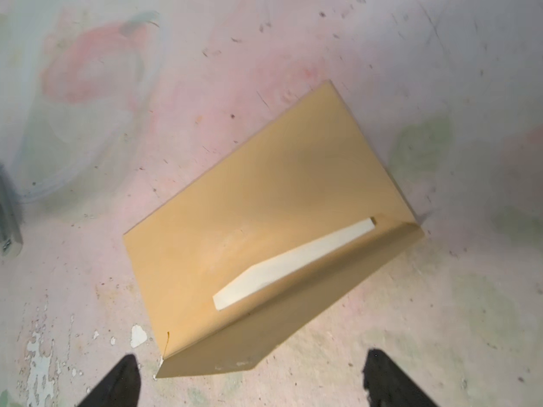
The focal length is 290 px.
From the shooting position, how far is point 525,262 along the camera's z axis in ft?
0.555

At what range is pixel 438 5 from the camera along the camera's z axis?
0.191 metres

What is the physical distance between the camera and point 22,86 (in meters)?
0.344

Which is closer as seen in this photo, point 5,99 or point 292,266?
point 292,266

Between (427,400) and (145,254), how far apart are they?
238mm

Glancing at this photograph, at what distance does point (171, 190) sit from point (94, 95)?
14.6 cm

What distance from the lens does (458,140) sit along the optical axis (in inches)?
7.21

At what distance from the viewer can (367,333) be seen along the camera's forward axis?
19.3 centimetres

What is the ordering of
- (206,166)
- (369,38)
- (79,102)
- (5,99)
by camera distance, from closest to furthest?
1. (369,38)
2. (206,166)
3. (79,102)
4. (5,99)

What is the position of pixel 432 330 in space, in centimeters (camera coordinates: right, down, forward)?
(9.5, 7.0, 18.1)

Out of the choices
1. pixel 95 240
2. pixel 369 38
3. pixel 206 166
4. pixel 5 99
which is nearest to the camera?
pixel 369 38

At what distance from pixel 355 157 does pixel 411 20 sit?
89 millimetres

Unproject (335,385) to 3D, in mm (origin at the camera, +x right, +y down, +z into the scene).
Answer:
(42, 112, 197)

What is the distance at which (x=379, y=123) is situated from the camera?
0.199m

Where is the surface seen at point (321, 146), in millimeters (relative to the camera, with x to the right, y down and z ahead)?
(35, -38, 211)

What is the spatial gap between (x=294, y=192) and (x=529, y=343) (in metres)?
0.151

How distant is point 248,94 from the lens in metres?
0.233

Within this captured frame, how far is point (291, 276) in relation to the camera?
21.1 centimetres

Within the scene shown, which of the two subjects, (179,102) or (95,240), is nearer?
(179,102)

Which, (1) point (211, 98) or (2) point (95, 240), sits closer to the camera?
(1) point (211, 98)

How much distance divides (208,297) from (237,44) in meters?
0.196

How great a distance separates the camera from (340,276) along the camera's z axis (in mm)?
200
